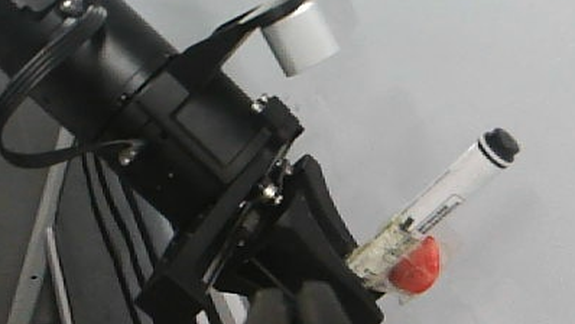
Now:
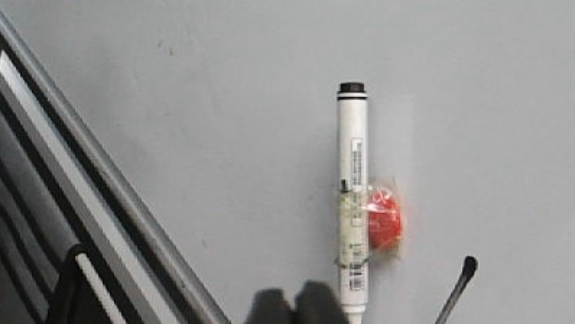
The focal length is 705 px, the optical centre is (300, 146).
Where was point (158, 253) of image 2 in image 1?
hidden
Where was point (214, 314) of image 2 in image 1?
out of view
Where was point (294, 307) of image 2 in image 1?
on the gripper
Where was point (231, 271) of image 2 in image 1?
out of view
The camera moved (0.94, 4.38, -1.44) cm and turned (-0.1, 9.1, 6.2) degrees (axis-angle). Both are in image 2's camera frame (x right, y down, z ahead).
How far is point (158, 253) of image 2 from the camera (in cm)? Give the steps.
In image 1: hidden, so can't triangulate
Depth by eye ≈ 52.2 cm
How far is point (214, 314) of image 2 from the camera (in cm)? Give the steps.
In image 1: out of view, so can't triangulate
Depth by eye ≈ 47.5 cm
